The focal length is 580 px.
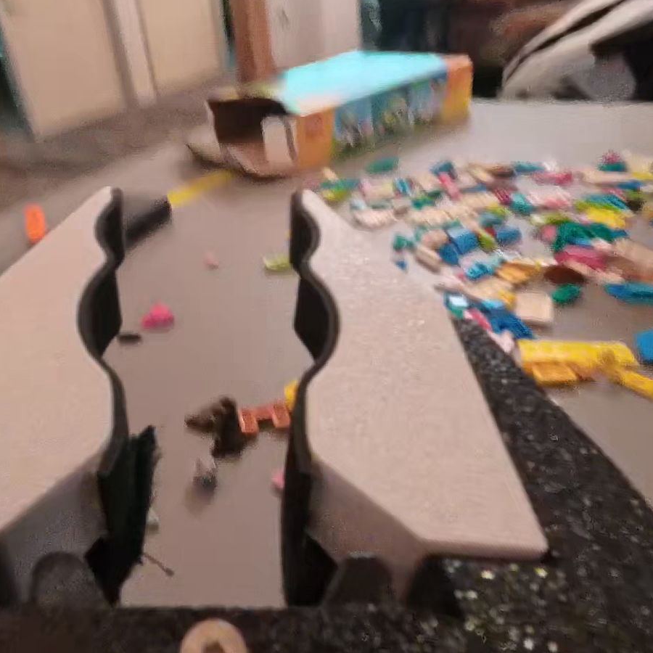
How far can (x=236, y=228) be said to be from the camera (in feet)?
1.620

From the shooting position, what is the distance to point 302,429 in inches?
3.07

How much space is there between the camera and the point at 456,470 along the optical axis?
7.7 centimetres

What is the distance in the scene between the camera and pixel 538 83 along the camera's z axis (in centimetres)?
43.5

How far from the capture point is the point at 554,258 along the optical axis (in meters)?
0.412

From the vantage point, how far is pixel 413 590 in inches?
2.89
